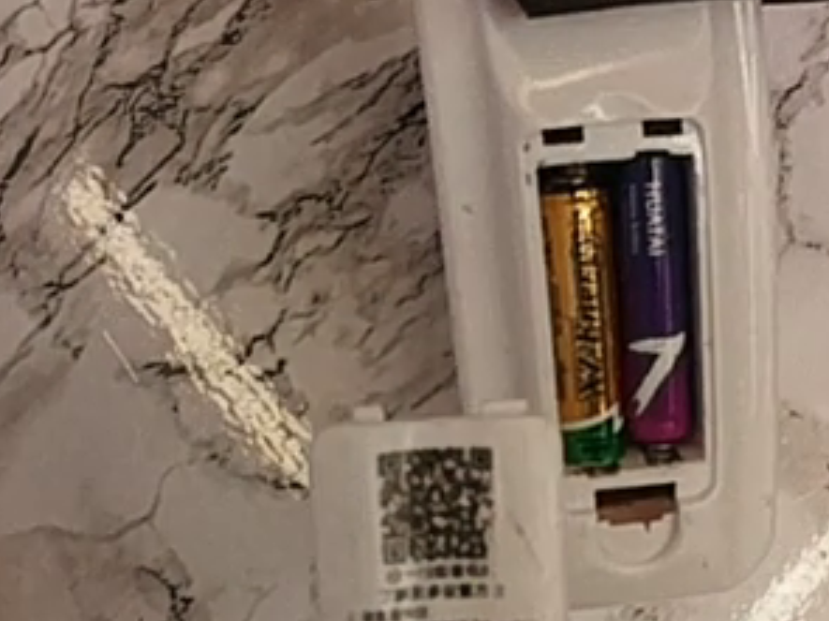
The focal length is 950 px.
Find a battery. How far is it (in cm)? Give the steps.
Pixel: (574, 206)
Edge pixels: (572, 166), (599, 471)
Apparent span = sqrt((599 - 572)^2 + (471 - 166)^2) = 306 px
Actual span: about 4.4 cm
Distance from the camera = focal length * actual span / apparent span = 950 * 4.4 / 306 = 13.7 cm
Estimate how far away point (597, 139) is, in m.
0.122
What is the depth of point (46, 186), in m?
0.190
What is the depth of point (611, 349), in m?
0.133
